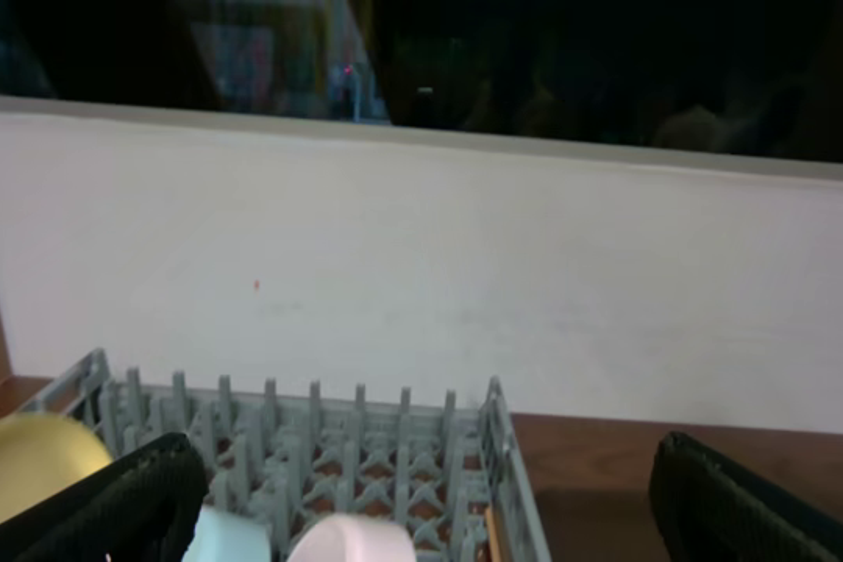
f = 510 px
Query: What is the forward (approach-axis) distance from the jaw tips to the yellow plate near column 32, row 453 in cm?
Result: approximately 19.5 cm
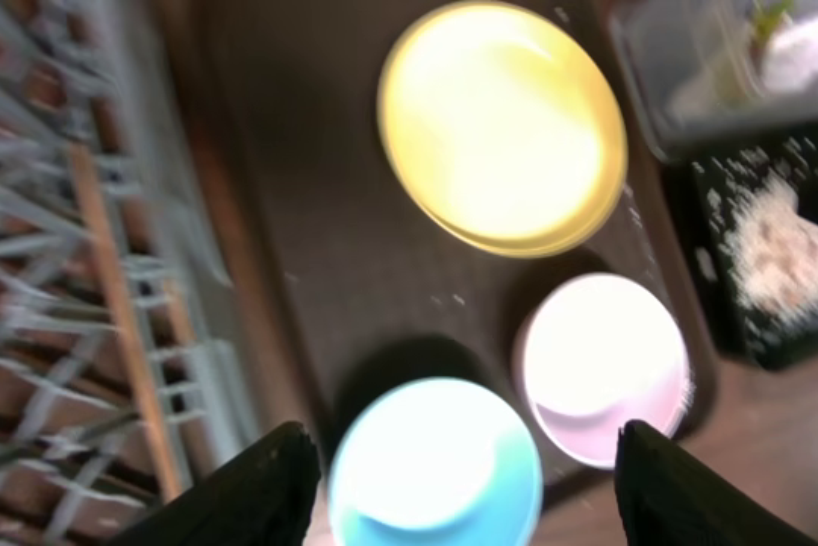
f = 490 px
Query: What is the forward (approach-axis) distance from the jaw tips to the yellow plate near column 503, row 134 in cm?
Result: approximately 30.0 cm
